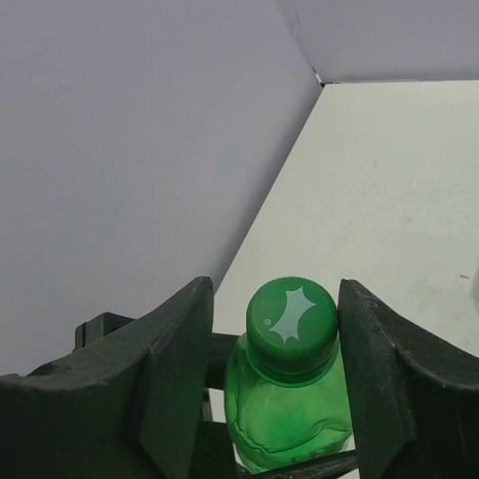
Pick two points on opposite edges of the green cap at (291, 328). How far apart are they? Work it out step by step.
Actual size ≈ 3.5 cm
Opposite edges: (291, 277), (291, 385)
Size in the image = 385 − 277 = 108 px
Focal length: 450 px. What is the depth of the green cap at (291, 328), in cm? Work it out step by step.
Depth = focal length × actual size ÷ size in the image = 450 × 3.5 ÷ 108 = 14.6 cm
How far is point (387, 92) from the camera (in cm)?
83.3
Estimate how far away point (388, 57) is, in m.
0.801
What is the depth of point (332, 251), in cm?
71.3
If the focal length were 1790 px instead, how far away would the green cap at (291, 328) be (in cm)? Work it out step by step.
Depth = focal length × actual size ÷ size in the image = 1790 × 3.5 ÷ 108 = 58.0 cm
